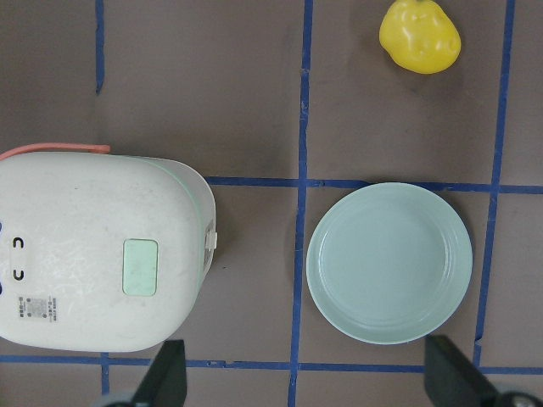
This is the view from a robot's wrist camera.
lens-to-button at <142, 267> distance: 303mm.
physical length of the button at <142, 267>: 45mm.
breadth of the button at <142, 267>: 26mm.
